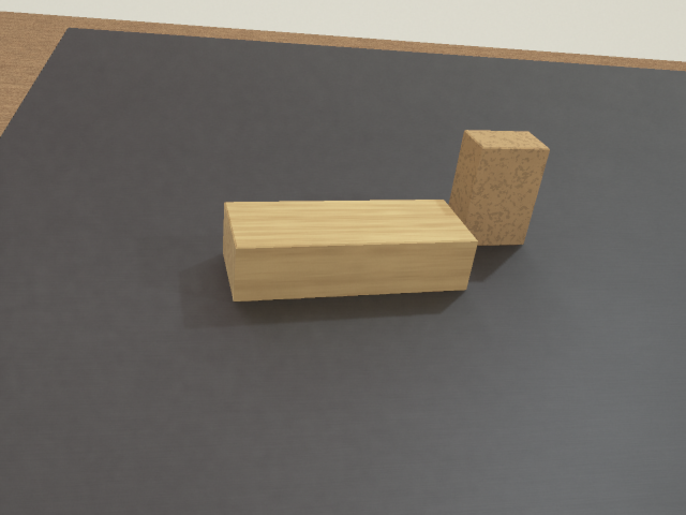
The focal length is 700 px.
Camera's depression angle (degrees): 30°
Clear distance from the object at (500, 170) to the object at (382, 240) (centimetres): 1.8 centimeters
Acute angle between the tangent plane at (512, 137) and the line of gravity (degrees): 90°
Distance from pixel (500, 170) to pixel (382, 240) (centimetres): 10.4 centimeters
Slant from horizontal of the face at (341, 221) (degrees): 0°
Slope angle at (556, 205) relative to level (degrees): 0°
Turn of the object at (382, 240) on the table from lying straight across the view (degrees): 15°
